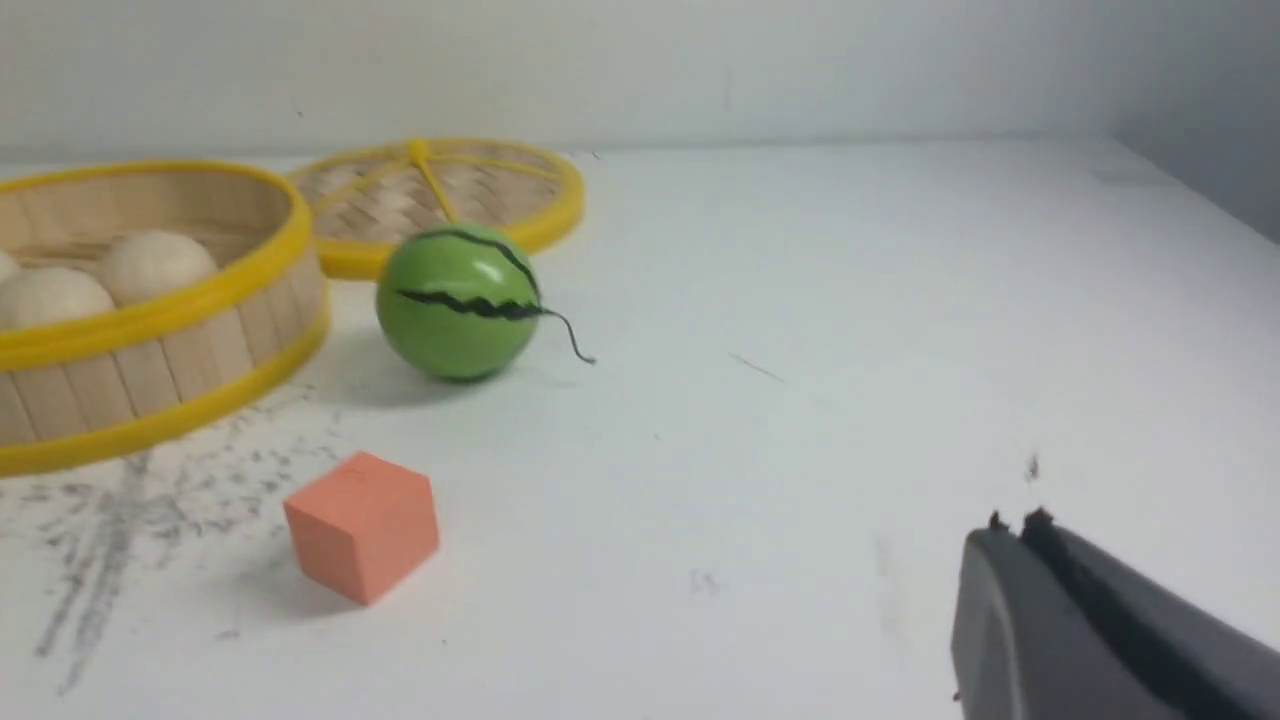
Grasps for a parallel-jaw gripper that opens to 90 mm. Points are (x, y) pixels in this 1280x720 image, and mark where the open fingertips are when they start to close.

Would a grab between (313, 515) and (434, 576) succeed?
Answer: Yes

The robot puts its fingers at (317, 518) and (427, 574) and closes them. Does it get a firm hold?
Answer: Yes

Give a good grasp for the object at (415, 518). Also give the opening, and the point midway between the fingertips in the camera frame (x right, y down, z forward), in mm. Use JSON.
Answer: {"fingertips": [[317, 612], [454, 504]], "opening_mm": 65, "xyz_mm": [-97, 64, 328]}

